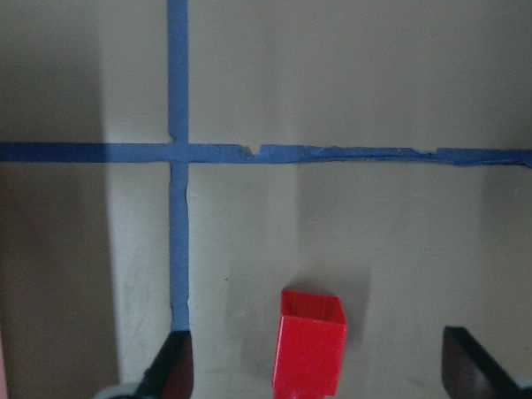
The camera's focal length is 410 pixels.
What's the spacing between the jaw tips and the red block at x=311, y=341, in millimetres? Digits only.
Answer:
30
